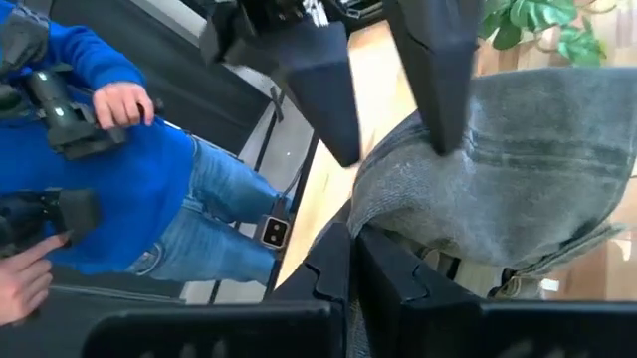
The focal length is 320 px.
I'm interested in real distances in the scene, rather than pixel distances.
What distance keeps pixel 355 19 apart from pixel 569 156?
61.0 cm

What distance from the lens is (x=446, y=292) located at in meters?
0.06

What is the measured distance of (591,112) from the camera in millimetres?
115

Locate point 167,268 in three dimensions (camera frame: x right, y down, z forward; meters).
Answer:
(-0.407, 0.230, 0.832)

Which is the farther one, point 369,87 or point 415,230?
point 369,87

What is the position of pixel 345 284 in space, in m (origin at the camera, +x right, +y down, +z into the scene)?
(0.004, 0.021, 0.065)

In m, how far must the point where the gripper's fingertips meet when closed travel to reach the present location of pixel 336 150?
0.06

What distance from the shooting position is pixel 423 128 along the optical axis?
0.380 feet

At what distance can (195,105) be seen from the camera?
2340mm

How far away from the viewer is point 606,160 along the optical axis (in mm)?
115

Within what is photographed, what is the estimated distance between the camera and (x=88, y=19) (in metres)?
1.80

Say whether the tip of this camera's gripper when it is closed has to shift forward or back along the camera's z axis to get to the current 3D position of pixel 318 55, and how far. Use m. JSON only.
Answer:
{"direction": "forward", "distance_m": 0.053}

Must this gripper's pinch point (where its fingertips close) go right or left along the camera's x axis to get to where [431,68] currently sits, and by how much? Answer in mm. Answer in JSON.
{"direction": "right", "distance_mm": 23}

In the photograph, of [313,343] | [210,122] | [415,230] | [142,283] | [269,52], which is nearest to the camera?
[313,343]

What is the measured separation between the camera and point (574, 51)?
0.31 m

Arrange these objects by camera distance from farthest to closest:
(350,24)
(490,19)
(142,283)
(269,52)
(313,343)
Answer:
(142,283) > (350,24) > (490,19) > (269,52) > (313,343)

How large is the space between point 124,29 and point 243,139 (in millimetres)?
1098

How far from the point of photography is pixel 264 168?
2.44m

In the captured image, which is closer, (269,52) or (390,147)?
(390,147)

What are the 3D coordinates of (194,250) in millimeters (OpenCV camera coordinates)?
(-349, 187, 862)

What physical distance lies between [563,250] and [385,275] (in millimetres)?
96

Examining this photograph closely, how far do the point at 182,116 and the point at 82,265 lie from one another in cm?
178.3

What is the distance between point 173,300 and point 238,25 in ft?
8.23

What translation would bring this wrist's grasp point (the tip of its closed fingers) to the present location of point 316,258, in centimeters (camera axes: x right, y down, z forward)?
(-1.3, 0.0, -3.2)

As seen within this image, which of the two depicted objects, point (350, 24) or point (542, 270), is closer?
point (542, 270)

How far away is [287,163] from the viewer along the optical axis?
2267 millimetres

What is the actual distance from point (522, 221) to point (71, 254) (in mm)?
824
